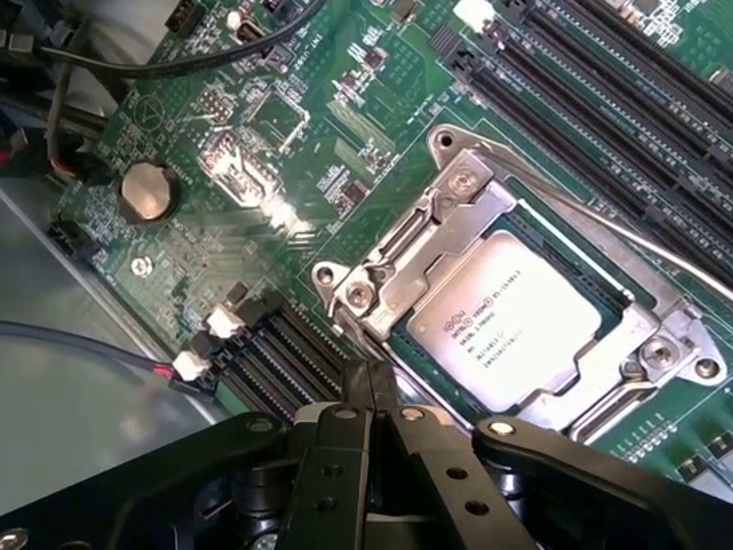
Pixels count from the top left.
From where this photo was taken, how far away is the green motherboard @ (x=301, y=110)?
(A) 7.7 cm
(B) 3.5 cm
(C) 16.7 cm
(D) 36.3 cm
C

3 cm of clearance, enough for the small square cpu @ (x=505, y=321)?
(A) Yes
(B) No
B

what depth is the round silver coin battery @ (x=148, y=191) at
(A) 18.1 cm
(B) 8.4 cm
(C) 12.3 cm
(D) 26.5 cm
A

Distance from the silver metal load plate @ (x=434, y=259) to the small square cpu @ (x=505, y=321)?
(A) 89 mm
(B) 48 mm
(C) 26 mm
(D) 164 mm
C

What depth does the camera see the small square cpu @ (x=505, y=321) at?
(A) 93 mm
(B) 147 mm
B

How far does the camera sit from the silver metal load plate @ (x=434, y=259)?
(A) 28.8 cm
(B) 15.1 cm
B

